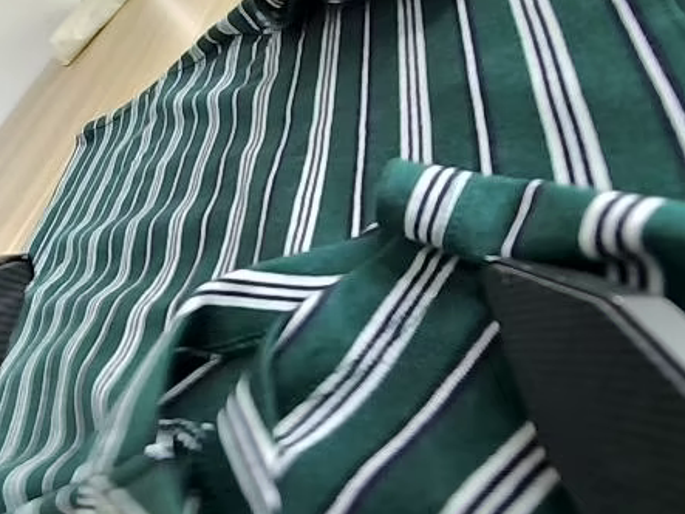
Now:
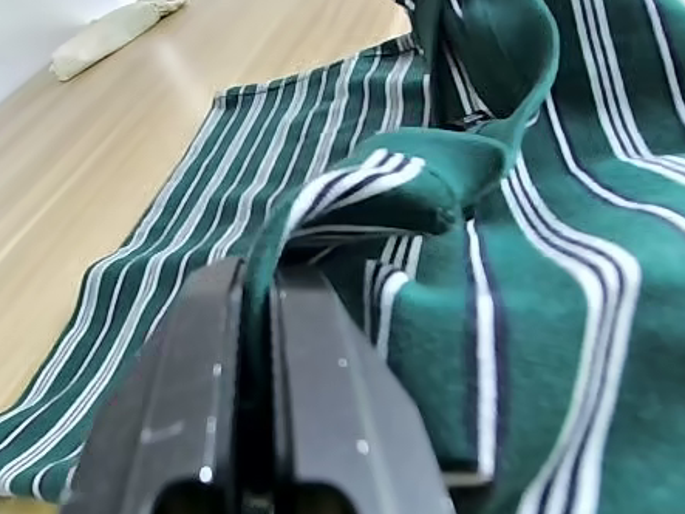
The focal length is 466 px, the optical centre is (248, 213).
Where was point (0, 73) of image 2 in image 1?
[9, 70]
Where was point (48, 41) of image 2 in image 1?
[48, 27]
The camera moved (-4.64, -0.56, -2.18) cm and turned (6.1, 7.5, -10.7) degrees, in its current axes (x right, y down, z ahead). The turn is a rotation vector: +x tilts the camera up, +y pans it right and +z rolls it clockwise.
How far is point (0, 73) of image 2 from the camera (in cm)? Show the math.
Same point in image 1: (9, 70)
Lens distortion: small
With the camera's turn undone = (9, 70) rotated by (-6.1, -7.5, 10.7) degrees = (-36, 65)
Parallax in x = -36 - 0 = -36 px
Pixels from centre = -36 - 248 = -284 px
Depth = (focal length * move right - pixels from centre * move ahead) / parallax = (466 * (-4.64) - (-284) * (-2.18)) / (-36) = (-2162.24 - 619.12) / (-36) = -2781.36 / (-36) = 77.3 cm
